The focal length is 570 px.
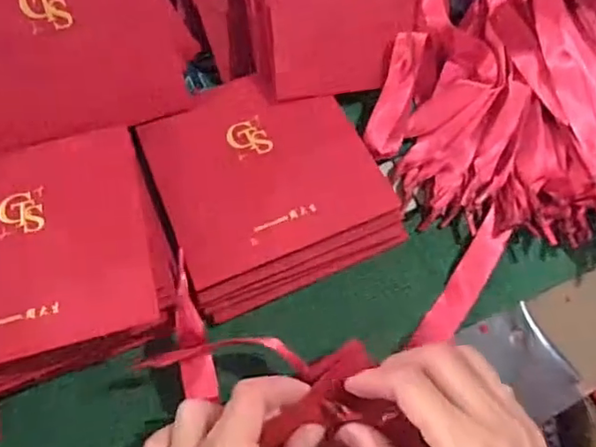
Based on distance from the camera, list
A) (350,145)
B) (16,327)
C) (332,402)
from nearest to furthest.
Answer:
(16,327), (332,402), (350,145)

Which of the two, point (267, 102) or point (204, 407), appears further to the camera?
point (267, 102)

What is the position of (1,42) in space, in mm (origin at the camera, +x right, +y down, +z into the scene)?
(-185, -113, 332)

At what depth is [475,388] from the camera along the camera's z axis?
0.969 feet

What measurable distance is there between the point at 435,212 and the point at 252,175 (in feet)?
0.42

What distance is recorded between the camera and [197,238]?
0.34m

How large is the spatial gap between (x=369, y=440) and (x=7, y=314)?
0.21 m

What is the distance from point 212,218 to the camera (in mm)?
354

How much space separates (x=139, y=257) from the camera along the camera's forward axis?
12.65 inches

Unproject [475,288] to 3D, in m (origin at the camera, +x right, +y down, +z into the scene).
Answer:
(0.116, 0.041, 0.388)

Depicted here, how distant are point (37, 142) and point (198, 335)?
16.5 centimetres

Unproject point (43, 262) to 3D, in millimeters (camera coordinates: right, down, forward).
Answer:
(-147, 22, 318)

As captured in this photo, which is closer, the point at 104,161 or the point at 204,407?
the point at 204,407

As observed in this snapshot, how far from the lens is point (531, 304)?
394 millimetres

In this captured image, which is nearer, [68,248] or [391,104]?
[68,248]

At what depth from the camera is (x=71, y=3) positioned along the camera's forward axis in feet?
1.11

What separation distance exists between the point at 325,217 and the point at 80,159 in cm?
16.2

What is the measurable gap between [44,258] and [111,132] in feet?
0.32

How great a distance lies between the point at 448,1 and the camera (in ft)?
1.37

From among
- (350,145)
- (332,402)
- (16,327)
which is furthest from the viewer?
(350,145)

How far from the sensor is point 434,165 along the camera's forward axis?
40.0 cm

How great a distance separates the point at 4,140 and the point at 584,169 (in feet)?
1.24

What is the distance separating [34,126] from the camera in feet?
1.16
